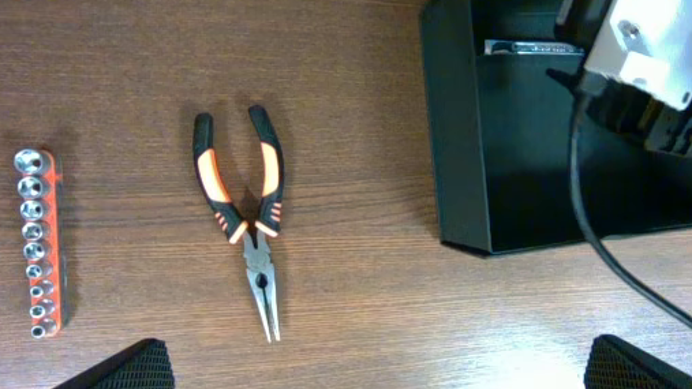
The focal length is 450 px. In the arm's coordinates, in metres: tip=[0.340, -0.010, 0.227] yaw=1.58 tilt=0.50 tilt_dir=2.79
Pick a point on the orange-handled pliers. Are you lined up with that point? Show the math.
Orange-handled pliers: at (260, 261)
Spot straight below the gripper: (319, 251)
Gap right in the image ≈ -0.042 m
Gap up in the image ≈ -0.005 m
Image right, in the arm's axes = (cos(yaw), sin(yaw)) = (cos(1.58), sin(1.58)) = (-0.009, 1.000)
Image up, in the arm's axes = (-sin(yaw), cos(yaw)) = (-1.000, -0.009)
Move = gap right × image right + gap up × image up = -0.042 × (-0.009, 1.000) + (-0.005) × (-1.000, -0.009) = (0.005, -0.042) m
New position = tip + move = (0.340, -0.010) + (0.005, -0.042) = (0.345, -0.052) m
Distance to move = √(0.005² + (-0.042)²) = 0.042 m
Lined up (within 0.02 m)? 0.042 ≥ 0.02, so no
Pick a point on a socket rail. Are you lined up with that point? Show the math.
Socket rail: at (38, 242)
Spot straight below the gripper: (319, 251)
Gap right in the image ≈ -0.177 m
Gap up in the image ≈ 0.010 m
Image right, in the arm's axes = (cos(yaw), sin(yaw)) = (cos(1.58), sin(1.58)) = (-0.009, 1.000)
Image up, in the arm's axes = (-sin(yaw), cos(yaw)) = (-1.000, -0.009)
Move = gap right × image right + gap up × image up = -0.177 × (-0.009, 1.000) + 0.010 × (-1.000, -0.009) = (-0.008, -0.177) m
New position = tip + move = (0.340, -0.010) + (-0.008, -0.177) = (0.332, -0.187) m
Distance to move = √((-0.008)² + (-0.177)²) = 0.177 m
Lined up (within 0.02 m)? 0.177 ≥ 0.02, so no
